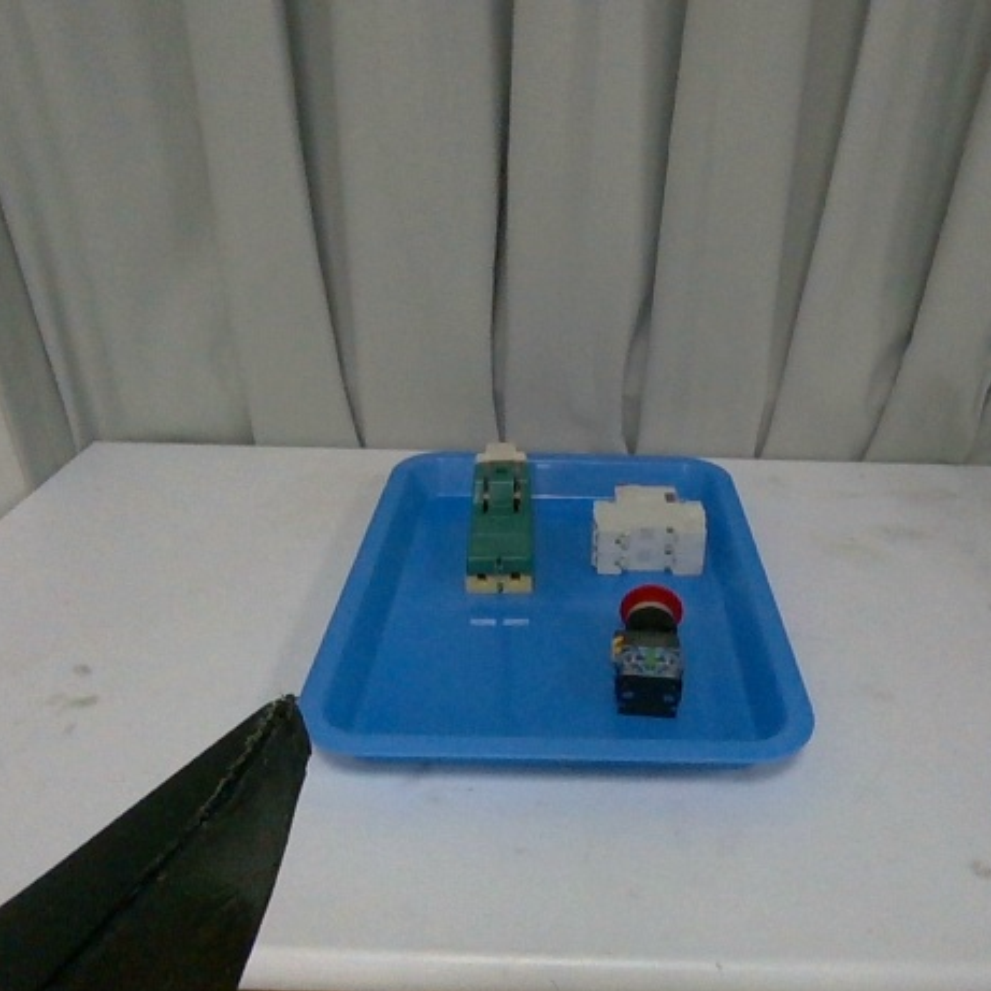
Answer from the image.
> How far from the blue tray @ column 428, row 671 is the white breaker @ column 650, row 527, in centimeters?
17.8 centimetres.
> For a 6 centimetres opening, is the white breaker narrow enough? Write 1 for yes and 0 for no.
0
